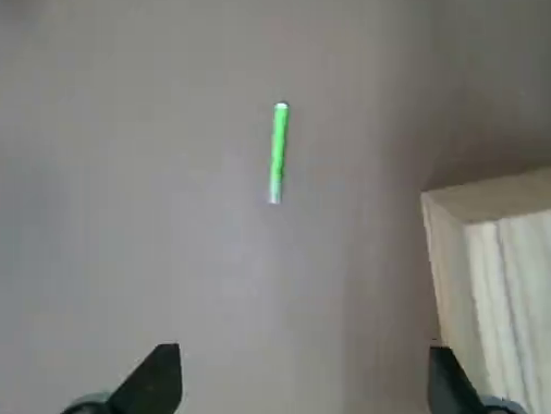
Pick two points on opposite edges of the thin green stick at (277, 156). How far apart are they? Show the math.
Actual size ≈ 13.5 cm
Opposite edges: (273, 203), (282, 102)
Size in the image = √((282 − 273)² + (203 − 102)²) = 101 px
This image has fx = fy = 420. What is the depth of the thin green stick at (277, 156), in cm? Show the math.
Depth = focal length × actual size / size in the image = 420 × 13.5 / 101 = 56.1 cm
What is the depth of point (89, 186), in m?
0.583
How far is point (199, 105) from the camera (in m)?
0.558
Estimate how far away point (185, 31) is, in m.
0.541
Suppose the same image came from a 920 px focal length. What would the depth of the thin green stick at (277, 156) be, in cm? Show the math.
Depth = focal length × actual size / size in the image = 920 × 13.5 / 101 = 123.0 cm
